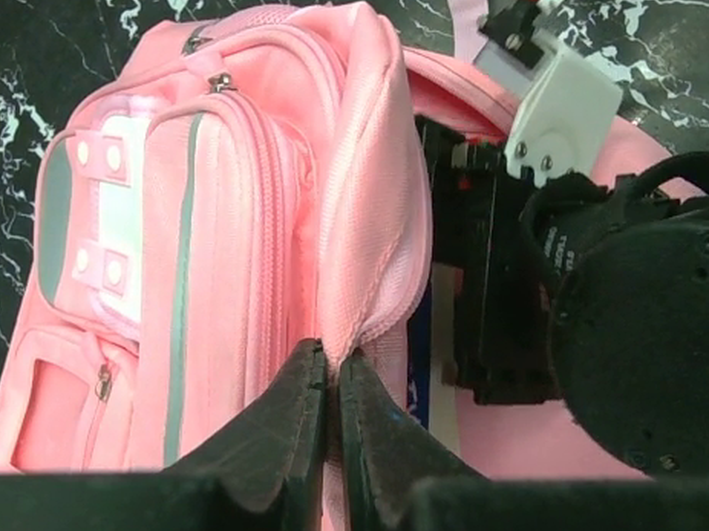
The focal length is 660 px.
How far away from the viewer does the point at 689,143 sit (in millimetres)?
380

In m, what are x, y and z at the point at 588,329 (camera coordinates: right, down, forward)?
(0.051, 0.014, 0.146)

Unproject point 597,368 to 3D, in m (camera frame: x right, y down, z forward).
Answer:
(0.053, 0.022, 0.145)

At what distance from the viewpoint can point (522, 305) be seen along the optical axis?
0.787 ft

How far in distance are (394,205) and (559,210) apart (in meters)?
0.107

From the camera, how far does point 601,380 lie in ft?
0.476

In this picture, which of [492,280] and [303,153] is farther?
[492,280]

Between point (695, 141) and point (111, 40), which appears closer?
point (695, 141)

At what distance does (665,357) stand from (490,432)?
19.0 cm

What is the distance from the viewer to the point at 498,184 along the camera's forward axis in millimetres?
236

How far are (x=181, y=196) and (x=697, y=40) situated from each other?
34.5 cm

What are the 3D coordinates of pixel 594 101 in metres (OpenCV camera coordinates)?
(0.096, -0.065, 0.266)

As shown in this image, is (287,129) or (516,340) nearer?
(287,129)

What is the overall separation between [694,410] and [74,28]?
0.526m

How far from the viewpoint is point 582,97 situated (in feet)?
0.860

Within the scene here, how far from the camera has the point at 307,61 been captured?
165 mm

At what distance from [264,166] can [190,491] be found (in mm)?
125

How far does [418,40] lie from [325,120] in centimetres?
30.0

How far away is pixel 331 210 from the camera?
0.142 metres

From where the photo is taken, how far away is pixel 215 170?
15.8 cm

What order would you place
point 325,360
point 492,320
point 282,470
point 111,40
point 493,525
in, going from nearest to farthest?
point 493,525 < point 282,470 < point 325,360 < point 492,320 < point 111,40

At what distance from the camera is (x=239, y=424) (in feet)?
0.306

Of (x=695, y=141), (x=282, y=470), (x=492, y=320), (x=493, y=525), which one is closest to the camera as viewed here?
(x=493, y=525)
